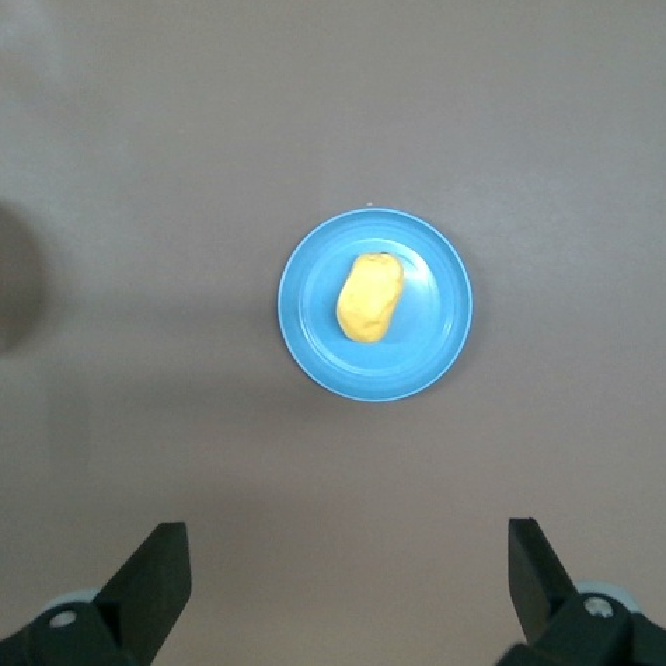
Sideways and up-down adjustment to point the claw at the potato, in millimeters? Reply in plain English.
Go 4 mm to the right and 61 mm up.
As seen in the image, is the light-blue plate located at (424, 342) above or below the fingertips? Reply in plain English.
The light-blue plate located at (424, 342) appears above the fingertips in the image.
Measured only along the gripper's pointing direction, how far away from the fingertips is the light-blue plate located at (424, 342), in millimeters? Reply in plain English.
The light-blue plate: 409 mm.
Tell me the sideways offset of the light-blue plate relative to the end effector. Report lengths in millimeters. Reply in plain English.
Approximately 56 mm to the right.
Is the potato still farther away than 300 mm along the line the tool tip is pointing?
yes
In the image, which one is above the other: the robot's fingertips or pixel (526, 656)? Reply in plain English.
The robot's fingertips appear above pixel (526, 656) in the image.
